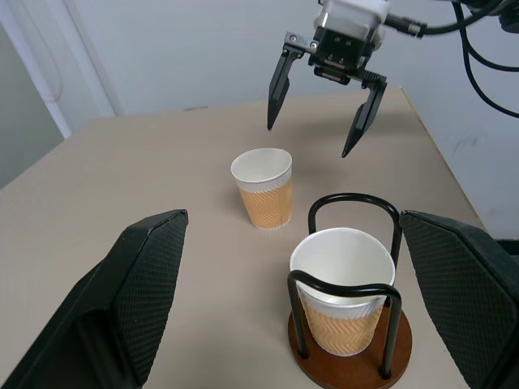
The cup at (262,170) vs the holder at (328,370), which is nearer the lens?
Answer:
The holder
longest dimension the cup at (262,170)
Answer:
9.7 cm
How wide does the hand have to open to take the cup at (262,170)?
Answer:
5.8 cm
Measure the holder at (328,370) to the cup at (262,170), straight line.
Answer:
22.3 cm
